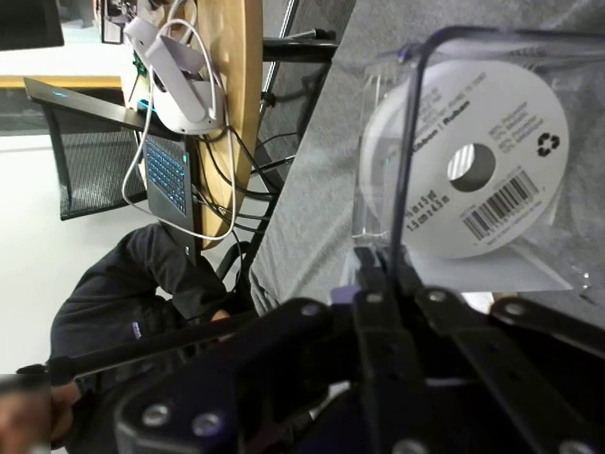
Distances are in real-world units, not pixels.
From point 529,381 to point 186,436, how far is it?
2.51 inches

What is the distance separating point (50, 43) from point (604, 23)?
0.40 metres

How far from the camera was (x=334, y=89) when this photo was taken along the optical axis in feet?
1.57

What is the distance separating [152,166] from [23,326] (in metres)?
0.66

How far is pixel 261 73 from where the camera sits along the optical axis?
26.10 inches

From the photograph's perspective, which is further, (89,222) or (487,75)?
(89,222)

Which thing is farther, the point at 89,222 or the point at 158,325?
the point at 89,222

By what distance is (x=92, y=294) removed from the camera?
1.10 m

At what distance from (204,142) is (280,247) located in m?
0.29

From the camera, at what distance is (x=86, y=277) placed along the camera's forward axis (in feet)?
3.62

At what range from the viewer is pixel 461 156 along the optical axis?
17.6 cm

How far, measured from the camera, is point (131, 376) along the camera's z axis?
40.02 inches

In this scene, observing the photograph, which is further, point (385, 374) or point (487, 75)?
point (487, 75)

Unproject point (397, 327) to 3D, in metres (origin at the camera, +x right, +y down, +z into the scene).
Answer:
(0.022, 0.023, 0.107)

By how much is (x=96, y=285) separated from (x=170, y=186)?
1.053ft

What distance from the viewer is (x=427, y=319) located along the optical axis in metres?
0.12

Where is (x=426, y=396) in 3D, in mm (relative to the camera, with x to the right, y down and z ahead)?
(22, 30, 81)

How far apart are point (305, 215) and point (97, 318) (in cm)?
76.2

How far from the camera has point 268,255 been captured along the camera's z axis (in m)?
0.68

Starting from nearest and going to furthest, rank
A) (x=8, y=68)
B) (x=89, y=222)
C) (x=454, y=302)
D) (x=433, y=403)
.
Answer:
1. (x=433, y=403)
2. (x=454, y=302)
3. (x=89, y=222)
4. (x=8, y=68)

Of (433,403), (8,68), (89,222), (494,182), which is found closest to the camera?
(433,403)

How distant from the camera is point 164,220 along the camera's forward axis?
1076mm

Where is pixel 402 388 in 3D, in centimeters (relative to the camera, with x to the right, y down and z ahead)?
(1.8, 2.9, 8.4)
